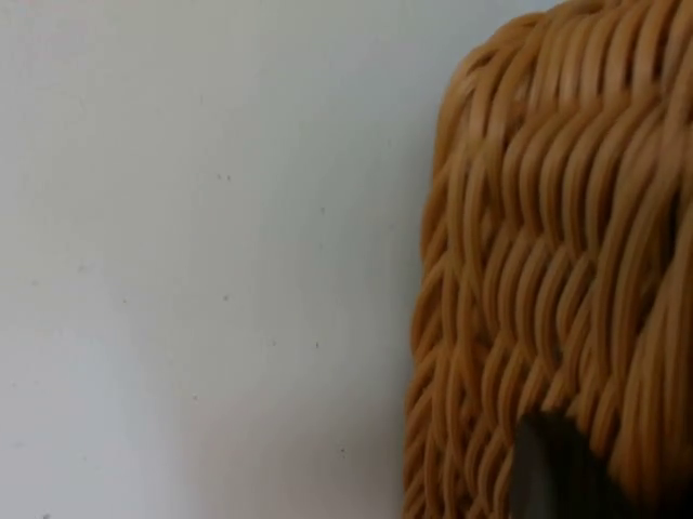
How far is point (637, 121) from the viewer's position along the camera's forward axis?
4.17 inches

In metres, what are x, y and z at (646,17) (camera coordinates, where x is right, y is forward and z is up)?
(0.049, 0.110, 0.042)

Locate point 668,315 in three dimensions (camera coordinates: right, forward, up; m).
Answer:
(0.045, 0.095, -0.006)

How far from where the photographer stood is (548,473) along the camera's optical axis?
3.70 inches

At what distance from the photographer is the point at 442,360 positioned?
0.150m

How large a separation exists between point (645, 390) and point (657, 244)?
0.85 inches

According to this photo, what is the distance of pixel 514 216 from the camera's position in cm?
12.3

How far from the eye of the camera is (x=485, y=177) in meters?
0.128

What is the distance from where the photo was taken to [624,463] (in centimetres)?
10.2

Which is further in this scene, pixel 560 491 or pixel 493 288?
pixel 493 288

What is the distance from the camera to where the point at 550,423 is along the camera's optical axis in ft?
0.360

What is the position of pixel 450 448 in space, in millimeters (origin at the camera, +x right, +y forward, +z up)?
(23, 152, -40)

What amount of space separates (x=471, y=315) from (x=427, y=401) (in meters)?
0.032

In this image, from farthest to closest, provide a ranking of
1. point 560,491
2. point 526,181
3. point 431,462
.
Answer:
point 431,462, point 526,181, point 560,491

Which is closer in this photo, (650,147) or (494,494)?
(650,147)

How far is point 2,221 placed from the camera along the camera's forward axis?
13.5 centimetres

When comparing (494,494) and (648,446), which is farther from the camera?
(494,494)

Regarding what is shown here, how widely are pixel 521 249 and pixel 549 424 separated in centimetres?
3.2

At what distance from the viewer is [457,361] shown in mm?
144

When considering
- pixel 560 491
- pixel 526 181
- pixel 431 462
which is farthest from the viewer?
pixel 431 462

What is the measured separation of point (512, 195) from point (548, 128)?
13mm
